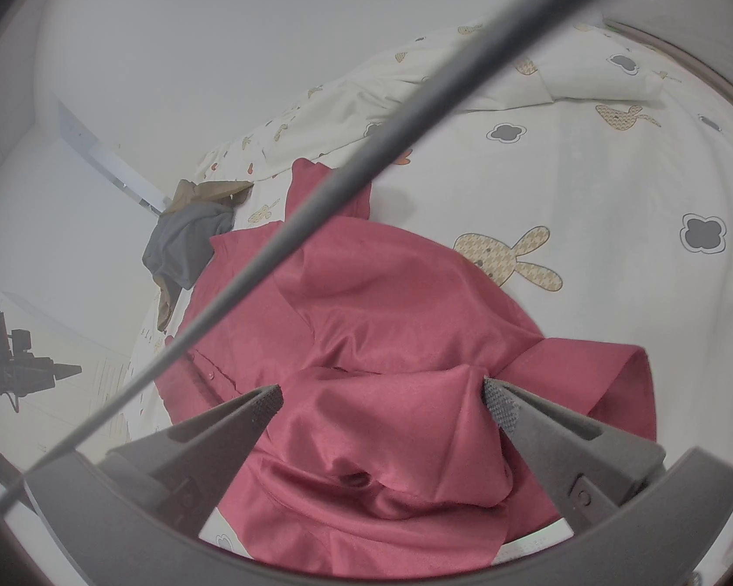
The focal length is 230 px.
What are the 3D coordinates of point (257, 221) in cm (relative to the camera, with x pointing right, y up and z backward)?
(-23.2, 14.6, -43.9)

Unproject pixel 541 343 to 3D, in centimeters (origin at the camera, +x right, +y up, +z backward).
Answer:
(9.3, -2.9, -10.1)

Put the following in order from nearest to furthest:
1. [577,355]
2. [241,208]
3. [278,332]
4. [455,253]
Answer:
1. [577,355]
2. [455,253]
3. [278,332]
4. [241,208]

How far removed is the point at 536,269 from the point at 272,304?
257 millimetres

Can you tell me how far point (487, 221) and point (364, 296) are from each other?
0.396 feet

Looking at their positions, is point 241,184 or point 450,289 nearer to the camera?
point 450,289

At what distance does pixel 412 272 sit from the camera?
0.417 feet

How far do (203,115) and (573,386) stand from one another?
1.558 m

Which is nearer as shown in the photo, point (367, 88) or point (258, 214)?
point (367, 88)

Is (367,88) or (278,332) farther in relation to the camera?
(367,88)

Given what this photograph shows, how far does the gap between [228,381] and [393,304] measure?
0.758 feet

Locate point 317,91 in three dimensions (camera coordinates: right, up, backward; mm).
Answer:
(-193, 729, -637)

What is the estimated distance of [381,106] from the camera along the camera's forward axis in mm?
319

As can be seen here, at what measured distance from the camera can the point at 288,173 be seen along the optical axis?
498 millimetres

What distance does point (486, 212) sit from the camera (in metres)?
0.172

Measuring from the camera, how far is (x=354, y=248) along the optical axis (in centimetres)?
14.4

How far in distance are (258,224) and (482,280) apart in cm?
44.6

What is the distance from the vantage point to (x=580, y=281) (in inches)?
4.36

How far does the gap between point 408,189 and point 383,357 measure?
18.9 cm

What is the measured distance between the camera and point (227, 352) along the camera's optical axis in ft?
0.872

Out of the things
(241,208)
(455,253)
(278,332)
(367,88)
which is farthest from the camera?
(241,208)

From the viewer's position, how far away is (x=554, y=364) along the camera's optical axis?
0.086m

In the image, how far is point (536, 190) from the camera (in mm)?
152
